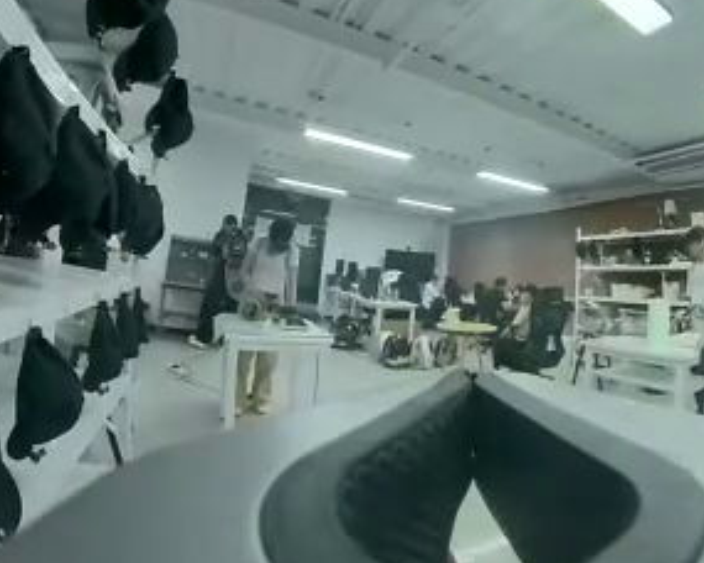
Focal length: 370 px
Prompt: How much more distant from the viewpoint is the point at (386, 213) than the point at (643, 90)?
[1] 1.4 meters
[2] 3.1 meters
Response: 2

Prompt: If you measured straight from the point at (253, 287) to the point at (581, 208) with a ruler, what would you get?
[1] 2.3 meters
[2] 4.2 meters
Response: 2

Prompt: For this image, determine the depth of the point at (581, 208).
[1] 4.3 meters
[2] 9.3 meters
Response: 1

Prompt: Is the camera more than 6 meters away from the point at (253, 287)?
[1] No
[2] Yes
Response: 1

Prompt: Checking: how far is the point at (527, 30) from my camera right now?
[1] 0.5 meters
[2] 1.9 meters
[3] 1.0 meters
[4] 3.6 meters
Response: 2

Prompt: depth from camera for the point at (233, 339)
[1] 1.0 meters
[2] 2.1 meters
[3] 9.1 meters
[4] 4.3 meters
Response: 2

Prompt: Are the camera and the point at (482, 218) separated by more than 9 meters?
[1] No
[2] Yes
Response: 1

